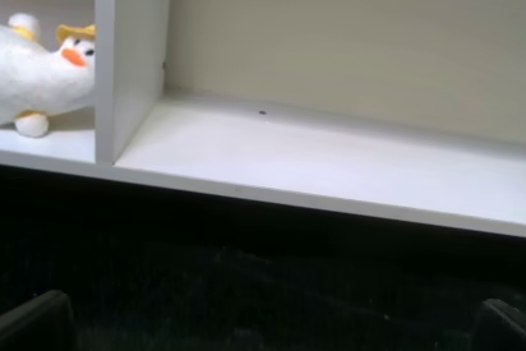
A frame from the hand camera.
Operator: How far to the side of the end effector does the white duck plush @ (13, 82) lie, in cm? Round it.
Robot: Around 20 centimetres to the left.
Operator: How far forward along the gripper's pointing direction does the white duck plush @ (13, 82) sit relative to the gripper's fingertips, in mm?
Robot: I'd say 223 millimetres.
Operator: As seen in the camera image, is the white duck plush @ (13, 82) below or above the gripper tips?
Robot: The white duck plush @ (13, 82) appears above the gripper tips in the camera image.
